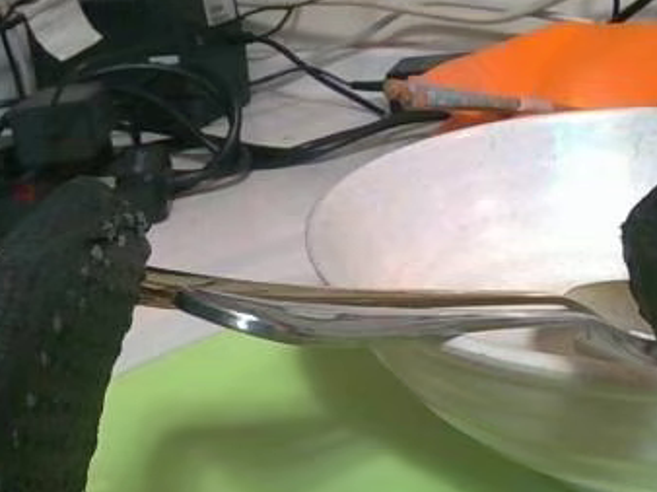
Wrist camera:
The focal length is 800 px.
- Camera-to-spot at pixel (x=137, y=452) range in centimeters? Format: JSON
- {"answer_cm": 21.7}
- What's the range from the camera to the spot at pixel (x=249, y=80) in centimeters? Format: JSON
- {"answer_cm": 66.0}
- Need depth of the spot at pixel (x=463, y=360) from the camera. [centimeters] Format: JSON
- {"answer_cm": 13.0}
- Need the farther of the spot at pixel (x=617, y=47) and the spot at pixel (x=343, y=74) from the camera. Format: JSON
- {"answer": "spot at pixel (x=343, y=74)"}
- Tell me how far into the scene the spot at pixel (x=203, y=397) sits, measured from the camera. [centimeters] Format: JSON
- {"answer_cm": 23.4}
- Looking at this photo, what's the depth of the spot at pixel (x=170, y=281) in centimeters? Format: JSON
- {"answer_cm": 12.0}
- Q: distance between the spot at pixel (x=249, y=80) and the spot at pixel (x=617, y=47) in centimeters? Format: JSON
- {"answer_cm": 32.1}
